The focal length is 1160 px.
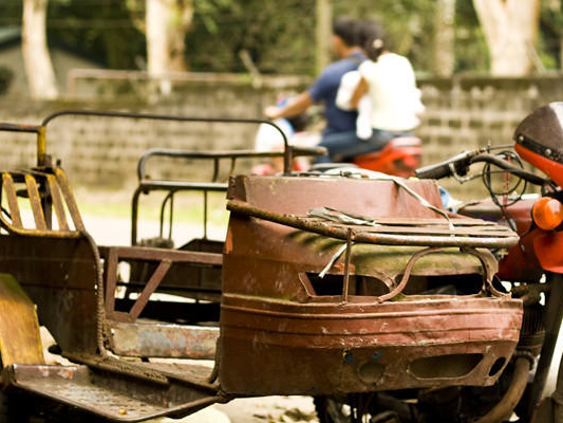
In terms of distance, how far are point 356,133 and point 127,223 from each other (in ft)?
22.2

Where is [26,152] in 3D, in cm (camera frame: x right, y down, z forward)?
(-469, -108, 2166)

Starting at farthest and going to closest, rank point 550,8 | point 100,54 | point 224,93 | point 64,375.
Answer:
1. point 100,54
2. point 550,8
3. point 224,93
4. point 64,375

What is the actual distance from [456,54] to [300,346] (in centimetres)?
3409

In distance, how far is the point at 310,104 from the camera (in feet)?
28.5

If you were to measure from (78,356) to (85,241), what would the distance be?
1.53 ft

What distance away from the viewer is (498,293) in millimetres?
3747

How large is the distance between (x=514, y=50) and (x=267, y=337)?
642 inches

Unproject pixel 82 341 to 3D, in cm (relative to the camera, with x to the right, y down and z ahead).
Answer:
(-78, 51, 461)

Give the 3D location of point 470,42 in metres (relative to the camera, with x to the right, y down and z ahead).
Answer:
(5.85, -5.21, 35.85)

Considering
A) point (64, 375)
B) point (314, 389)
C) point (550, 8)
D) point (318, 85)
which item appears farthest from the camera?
point (550, 8)

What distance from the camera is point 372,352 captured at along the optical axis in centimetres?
354

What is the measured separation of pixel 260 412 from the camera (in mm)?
5644

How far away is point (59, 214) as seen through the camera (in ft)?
15.8

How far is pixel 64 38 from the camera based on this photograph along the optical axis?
44501 mm

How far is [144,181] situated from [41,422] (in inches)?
50.5

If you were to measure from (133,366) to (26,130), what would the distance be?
3.76ft

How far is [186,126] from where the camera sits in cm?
1910

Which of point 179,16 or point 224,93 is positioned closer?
point 224,93

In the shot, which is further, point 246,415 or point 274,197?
point 246,415

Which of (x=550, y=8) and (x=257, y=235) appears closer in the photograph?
(x=257, y=235)

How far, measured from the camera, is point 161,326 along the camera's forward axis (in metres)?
4.92

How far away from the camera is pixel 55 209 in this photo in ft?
15.8
